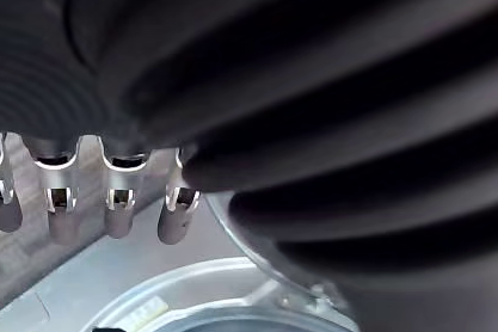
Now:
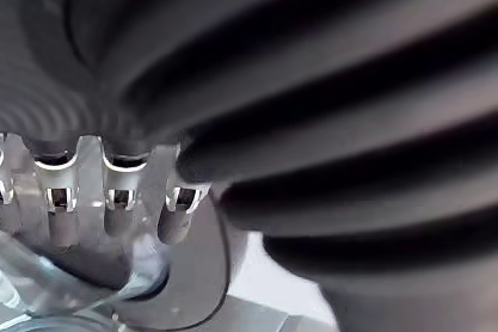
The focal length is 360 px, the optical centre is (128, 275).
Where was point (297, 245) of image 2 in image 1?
on the gripper
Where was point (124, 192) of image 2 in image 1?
on the gripper
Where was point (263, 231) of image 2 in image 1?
on the gripper
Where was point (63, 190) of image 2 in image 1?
on the gripper
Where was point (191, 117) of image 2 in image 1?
on the gripper
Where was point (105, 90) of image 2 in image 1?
on the gripper
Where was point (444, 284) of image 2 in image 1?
on the gripper
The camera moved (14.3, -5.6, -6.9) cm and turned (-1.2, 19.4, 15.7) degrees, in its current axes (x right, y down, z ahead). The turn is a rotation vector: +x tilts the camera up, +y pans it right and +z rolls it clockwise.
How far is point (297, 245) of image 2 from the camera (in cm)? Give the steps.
Match in image 1: it moves with the camera, so can't triangulate
Estimated depth ≈ 7.6 cm
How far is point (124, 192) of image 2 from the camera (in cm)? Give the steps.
Match in image 1: it moves with the camera, so can't triangulate
Estimated depth ≈ 14.3 cm
